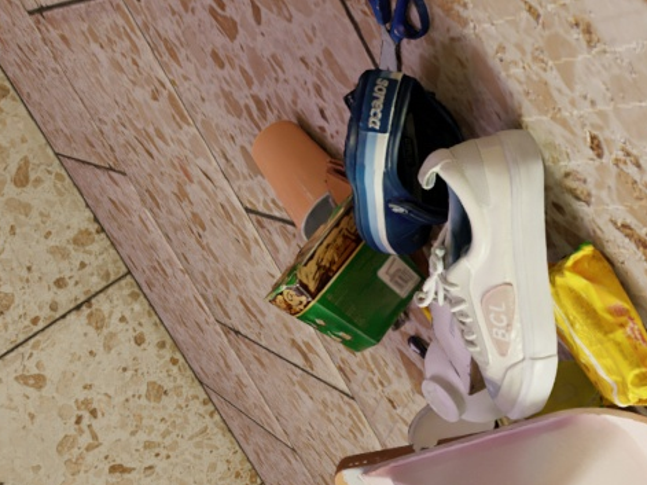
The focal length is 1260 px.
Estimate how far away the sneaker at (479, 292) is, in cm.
93.6
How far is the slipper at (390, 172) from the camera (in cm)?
99.3
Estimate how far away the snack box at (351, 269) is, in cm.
114.5
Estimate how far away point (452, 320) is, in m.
1.067
